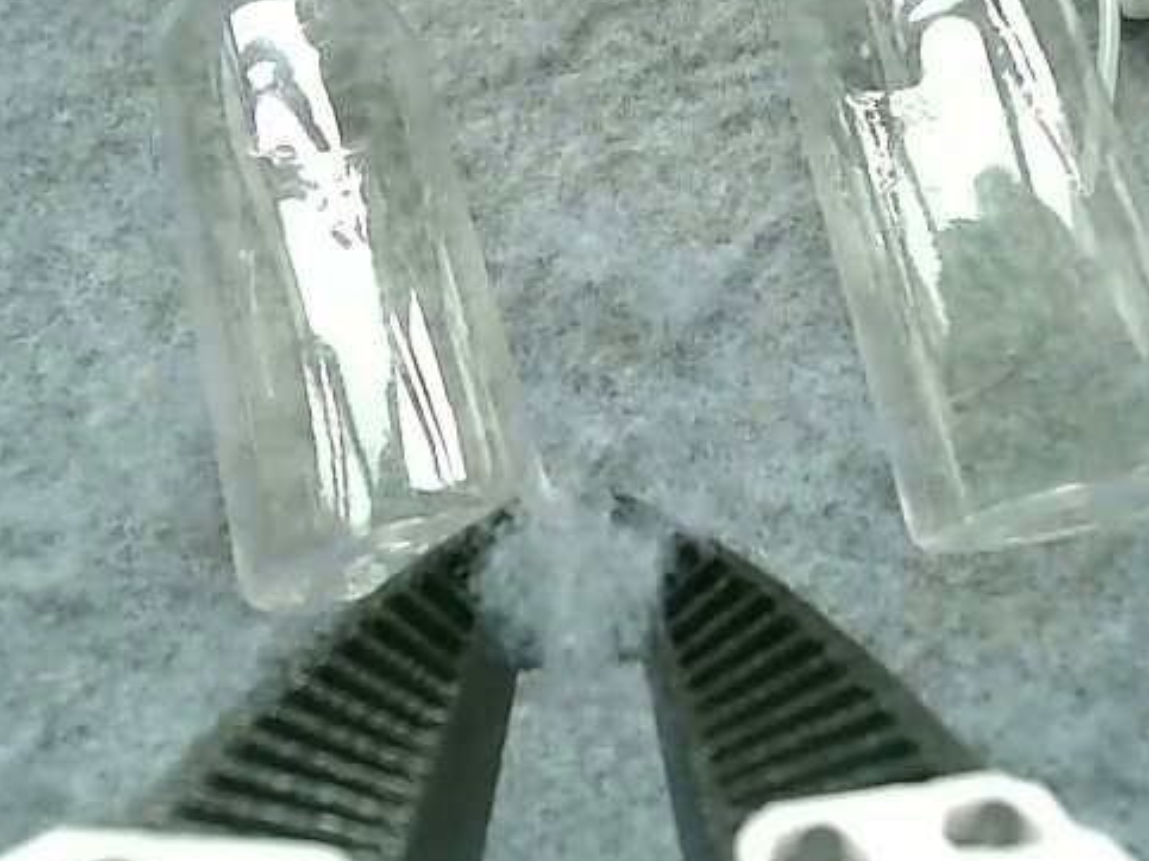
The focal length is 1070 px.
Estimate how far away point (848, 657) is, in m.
0.098
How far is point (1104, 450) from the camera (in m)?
0.162
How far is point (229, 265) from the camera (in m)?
0.148
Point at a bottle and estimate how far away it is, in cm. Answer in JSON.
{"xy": [358, 376], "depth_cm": 14.3}
